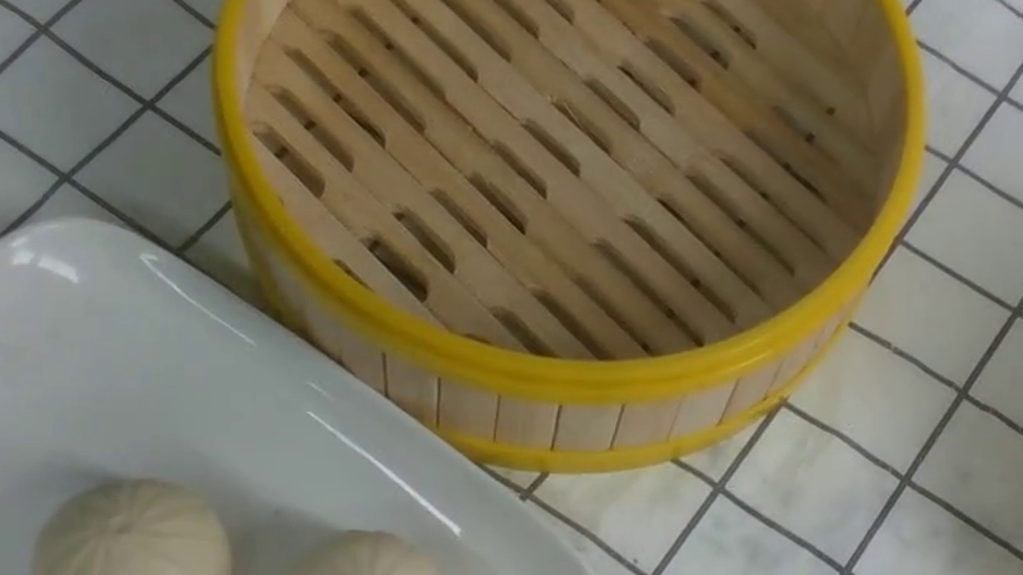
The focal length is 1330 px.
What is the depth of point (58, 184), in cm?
45.6
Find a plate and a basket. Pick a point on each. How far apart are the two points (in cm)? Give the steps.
Plate: pixel (108, 374), depth ~ 42.1 cm
Basket: pixel (573, 94), depth ~ 45.4 cm
Gap across the image ~ 17.6 cm
Depth gap = 45.4 - 42.1 = 3.3 cm
Straight-line distance = sqrt(gap across the image**2 + depth gap**2) = sqrt(17.6**2 + 3.3**2) = 17.9 cm
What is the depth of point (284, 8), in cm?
45.6
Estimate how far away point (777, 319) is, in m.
0.382
